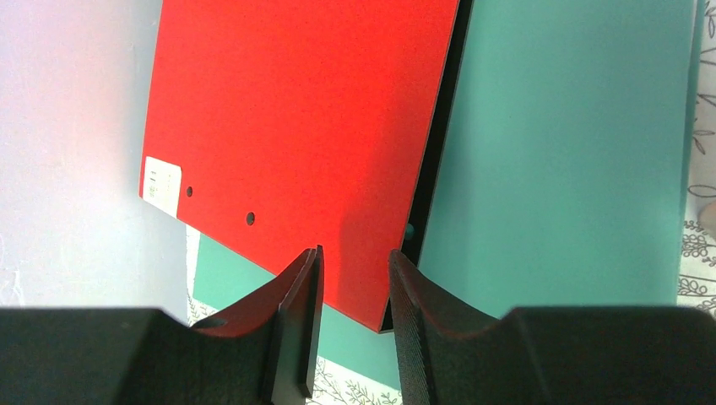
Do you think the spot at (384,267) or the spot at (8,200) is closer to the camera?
the spot at (384,267)
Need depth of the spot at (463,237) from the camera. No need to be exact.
167 millimeters
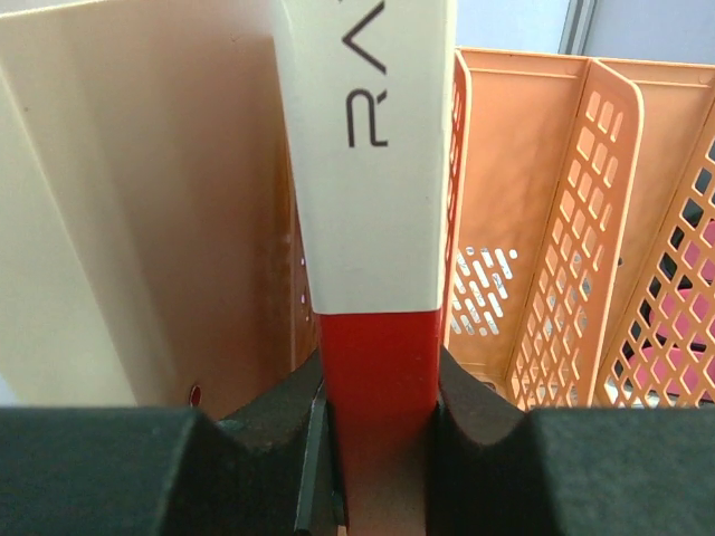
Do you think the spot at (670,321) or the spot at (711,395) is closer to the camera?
the spot at (711,395)
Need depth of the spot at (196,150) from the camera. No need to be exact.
145 millimeters
